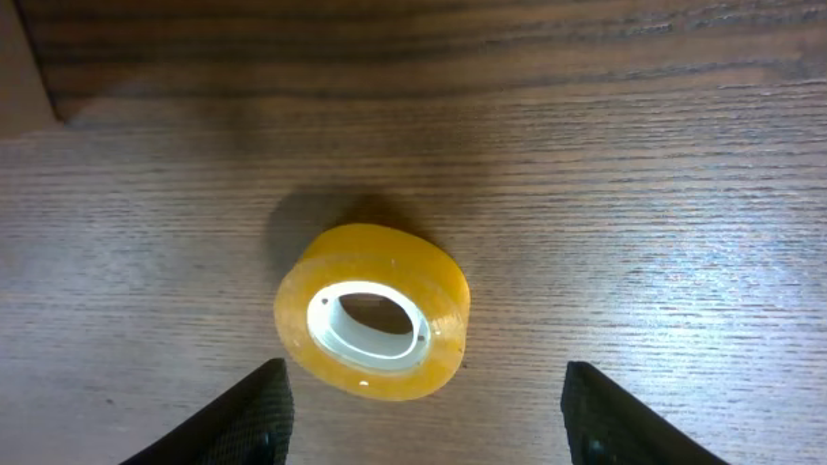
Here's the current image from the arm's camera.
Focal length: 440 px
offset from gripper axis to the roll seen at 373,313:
1.9 centimeters left; 2.1 centimeters down.
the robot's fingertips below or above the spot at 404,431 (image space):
Above.
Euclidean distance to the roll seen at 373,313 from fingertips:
5.9 centimeters.
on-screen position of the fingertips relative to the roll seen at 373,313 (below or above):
Below.
